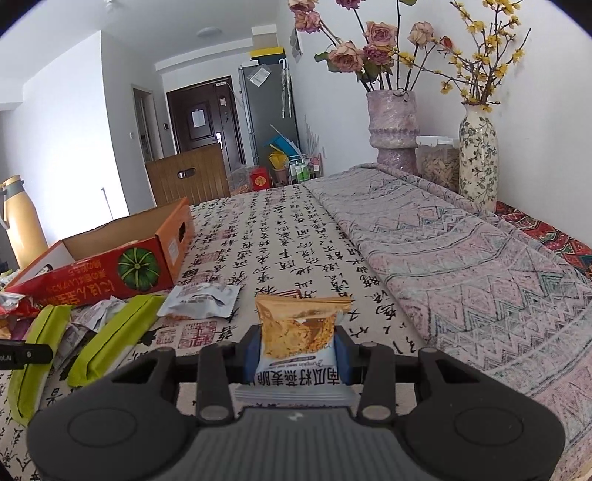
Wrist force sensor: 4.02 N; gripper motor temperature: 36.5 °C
Q1. Can you tell me which is farther away, point (158,125) or the silver packet at (201,300)?
A1. point (158,125)

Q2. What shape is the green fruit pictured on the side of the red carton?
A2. The green fruit pictured on the carton is round.

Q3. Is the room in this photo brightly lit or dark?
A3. Brightly lit

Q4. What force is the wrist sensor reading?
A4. 4.02 N

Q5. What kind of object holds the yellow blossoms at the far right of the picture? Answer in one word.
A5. Vase

Q6. From where this photo was taken, how far away is the box at (110,266) (cm)? Round it.
A6. 28

